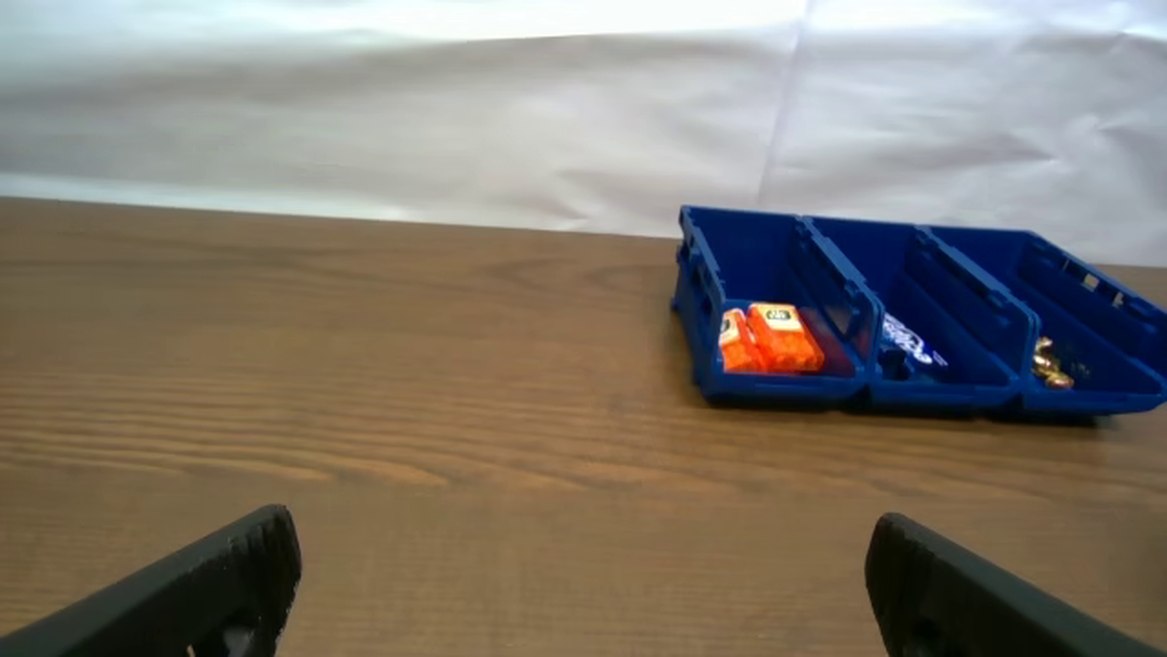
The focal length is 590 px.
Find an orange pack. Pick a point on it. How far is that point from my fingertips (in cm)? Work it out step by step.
Where the fingertips would meet: pixel (572, 549), depth ≈ 9.6 cm
Orange pack: pixel (792, 354), depth ≈ 38.5 cm
Ahead = object depth − fingertip depth = 38.5 − 9.6 = 28.9 cm
Right of the fingertips ≈ 14.4 cm
Down from the fingertips ≈ -2.0 cm
Distance = √(ahead² + right² + down²) = √(28.9² + 14.4² + (-2.0)²) = 32.4 cm
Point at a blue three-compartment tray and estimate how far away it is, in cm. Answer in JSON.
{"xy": [981, 285], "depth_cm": 39.4}
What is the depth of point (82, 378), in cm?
36.6
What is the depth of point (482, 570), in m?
0.275
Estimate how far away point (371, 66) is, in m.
0.520
